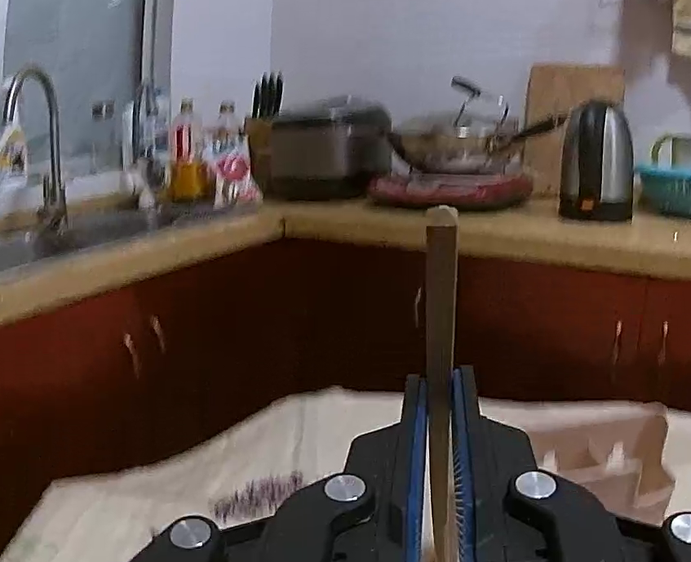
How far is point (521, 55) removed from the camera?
1186 mm

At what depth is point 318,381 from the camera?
3.706 ft

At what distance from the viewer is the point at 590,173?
0.80m

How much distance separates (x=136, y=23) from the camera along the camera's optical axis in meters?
1.39

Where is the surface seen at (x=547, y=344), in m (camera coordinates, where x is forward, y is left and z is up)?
(0.778, -0.333, -0.108)

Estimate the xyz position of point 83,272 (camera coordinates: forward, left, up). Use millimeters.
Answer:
(677, 396, 9)

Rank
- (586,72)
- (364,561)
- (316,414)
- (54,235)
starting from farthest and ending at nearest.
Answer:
(586,72)
(54,235)
(316,414)
(364,561)

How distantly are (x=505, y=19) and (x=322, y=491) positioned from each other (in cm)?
140.3

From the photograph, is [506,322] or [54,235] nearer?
[506,322]

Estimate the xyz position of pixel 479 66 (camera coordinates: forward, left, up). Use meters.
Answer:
(1.264, -0.356, 0.598)

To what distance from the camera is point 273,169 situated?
3.881 ft

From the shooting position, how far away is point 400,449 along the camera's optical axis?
0.290ft

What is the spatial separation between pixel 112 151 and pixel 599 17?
137.6 cm

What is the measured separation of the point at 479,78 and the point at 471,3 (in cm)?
22.8

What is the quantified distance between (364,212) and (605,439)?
742 millimetres

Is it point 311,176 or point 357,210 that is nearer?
point 357,210

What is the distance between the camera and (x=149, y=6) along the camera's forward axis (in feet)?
4.42

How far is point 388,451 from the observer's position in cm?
8.9

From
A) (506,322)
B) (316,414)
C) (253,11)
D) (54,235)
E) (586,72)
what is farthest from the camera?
(253,11)

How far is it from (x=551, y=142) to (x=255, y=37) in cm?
109.2

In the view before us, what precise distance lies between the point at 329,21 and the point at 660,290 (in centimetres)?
134.2

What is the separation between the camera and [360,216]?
99.3cm

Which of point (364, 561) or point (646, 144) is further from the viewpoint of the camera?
point (646, 144)
